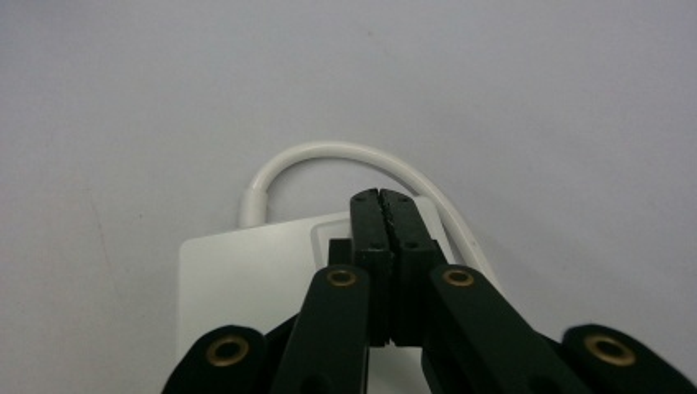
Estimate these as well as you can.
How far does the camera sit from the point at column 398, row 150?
0.160 meters
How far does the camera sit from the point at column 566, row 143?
0.164 meters
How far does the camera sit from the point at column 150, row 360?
0.118 meters
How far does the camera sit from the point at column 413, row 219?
0.087 meters
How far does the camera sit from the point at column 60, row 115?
0.165 meters
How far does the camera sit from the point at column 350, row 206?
0.096 meters
